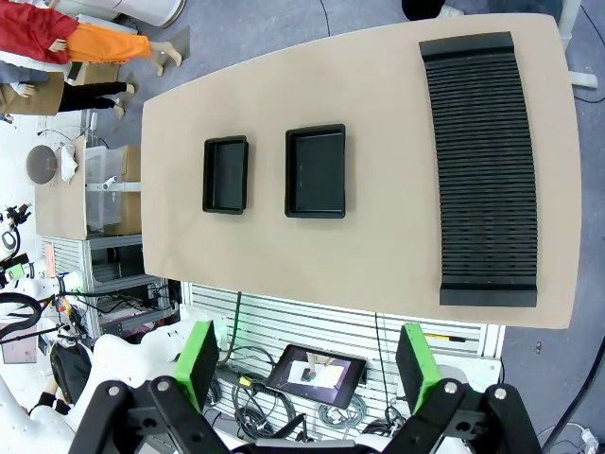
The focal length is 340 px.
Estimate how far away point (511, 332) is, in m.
1.295
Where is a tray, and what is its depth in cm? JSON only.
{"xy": [314, 148], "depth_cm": 71.3}
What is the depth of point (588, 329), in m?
1.089
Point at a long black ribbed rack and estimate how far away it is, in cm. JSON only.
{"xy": [477, 101], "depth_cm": 51.5}
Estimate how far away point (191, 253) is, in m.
0.941
